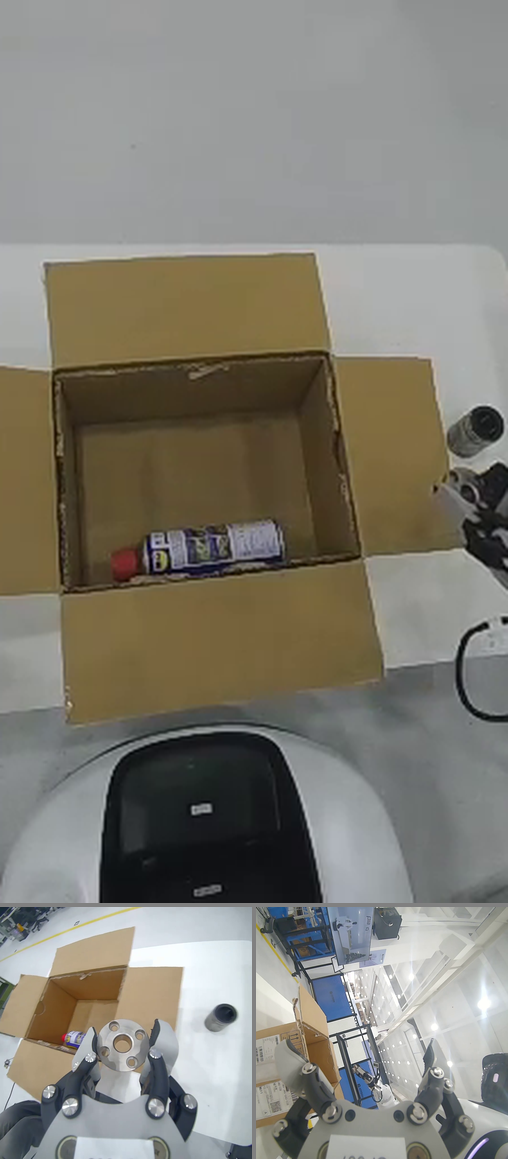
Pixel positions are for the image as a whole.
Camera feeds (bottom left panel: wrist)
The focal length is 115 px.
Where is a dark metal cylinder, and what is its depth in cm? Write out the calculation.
Pixel: (220, 1017)
Edge pixels: (212, 1009), (228, 1025)
Apparent span = √((228 − 212)² + (1025 − 1009)²) = 23 px
Real span ≈ 4.6 cm
Depth = focal length × real span / apparent span = 115 × 4.6 / 23 = 23.0 cm
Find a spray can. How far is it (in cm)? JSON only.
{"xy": [74, 1039], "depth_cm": 38.6}
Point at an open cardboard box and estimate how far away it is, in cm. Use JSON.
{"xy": [153, 985], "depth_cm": 23.9}
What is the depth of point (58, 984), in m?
0.42
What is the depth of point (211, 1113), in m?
0.26
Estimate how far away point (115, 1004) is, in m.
0.44
